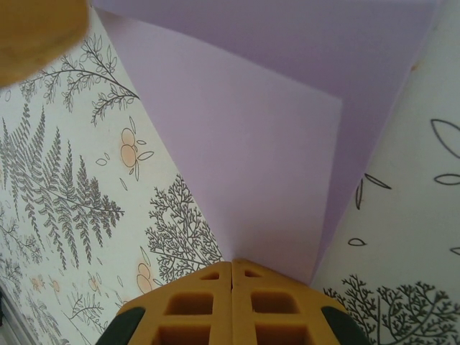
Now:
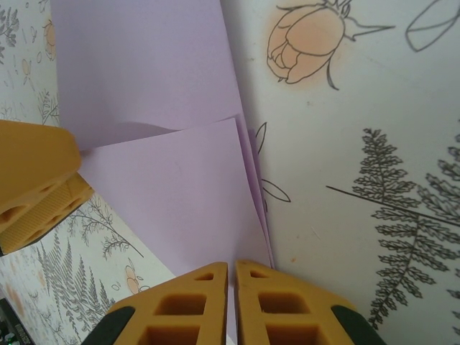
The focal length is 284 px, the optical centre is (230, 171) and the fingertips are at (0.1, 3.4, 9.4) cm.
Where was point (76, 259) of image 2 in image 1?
[50, 133]
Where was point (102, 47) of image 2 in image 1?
out of view
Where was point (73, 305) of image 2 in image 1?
[37, 196]
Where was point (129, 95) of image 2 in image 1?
out of view
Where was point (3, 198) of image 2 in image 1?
out of view
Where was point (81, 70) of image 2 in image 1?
out of view
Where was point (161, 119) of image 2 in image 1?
out of view
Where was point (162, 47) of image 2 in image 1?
out of view
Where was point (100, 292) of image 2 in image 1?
[79, 173]
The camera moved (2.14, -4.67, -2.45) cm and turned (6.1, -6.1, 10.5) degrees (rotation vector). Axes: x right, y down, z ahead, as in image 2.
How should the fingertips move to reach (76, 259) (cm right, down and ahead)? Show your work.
Match in image 1: (50, 133)
Lens distortion: small
Without the rotation = (50, 133) rotated by (-6.1, 6.1, -10.5) degrees = (89, 193)
Parallax in y = 193 - 259 = -66 px
Pixels from centre = 193 - 171 = 22 px
Depth = (focal length × move down - pixels from centre × move ahead) / parallax = (284 × (-4.67) - 22 × (-2.45)) / (-66) = (-1326.28 - (-53.9)) / (-66) = -1272.38 / (-66) = 19.3 cm
Right of the camera = (x - centre x) × depth / focal length = (76 - 230) × 19.3 / 284 = -10.5 cm
Down from the camera = (y - centre y) × depth / focal length = (259 - 171) × 19.3 / 284 = 6.0 cm
From the fingertips = (right, down, depth) - fingertips = (-10.5, 6.0, 19.3) - (0.1, 3.4, 9.4) = (-10.6, 2.6, 9.9) cm
Would closing now pinch that exact spot? no
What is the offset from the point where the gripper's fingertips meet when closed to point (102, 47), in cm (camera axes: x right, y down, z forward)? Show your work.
Match in image 1: out of view, so can't triangulate
Estimated depth ≈ 11.2 cm
Right of the camera = (x - centre x) × depth / focal length = (102 - 230) × 11.2 / 284 = -5.0 cm
Down from the camera = (y - centre y) × depth / focal length = (47 - 171) × 11.2 / 284 = -4.9 cm
From the fingertips = (right, down, depth) - fingertips = (-5.0, -4.9, 11.2) - (0.1, 3.4, 9.4) = (-5.1, -8.3, 1.8) cm
Would closing now pinch that exact spot? no
